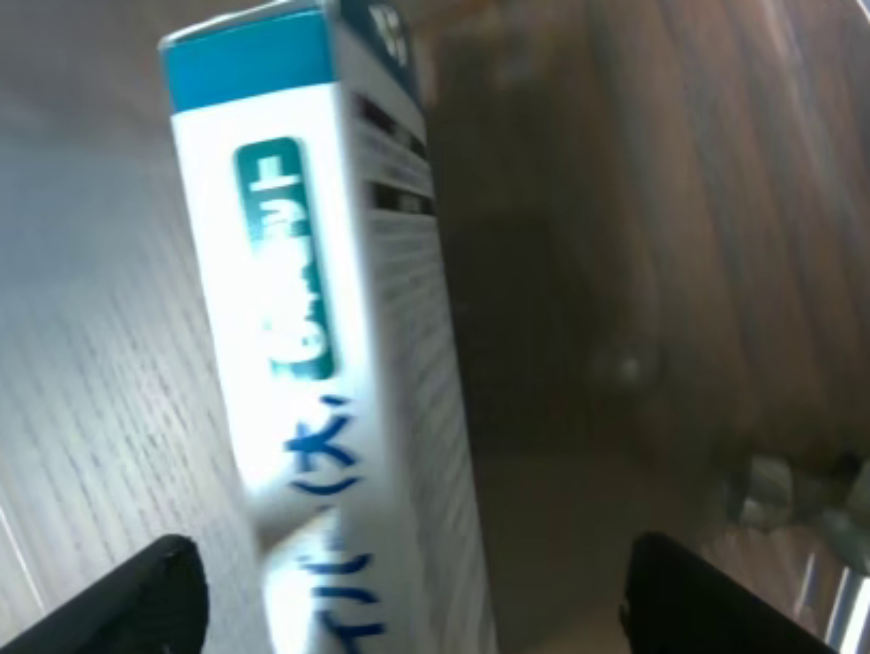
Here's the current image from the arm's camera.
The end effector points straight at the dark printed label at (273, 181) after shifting 1 cm to the left and 6 cm up.
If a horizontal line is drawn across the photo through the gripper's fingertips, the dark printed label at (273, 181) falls above it.
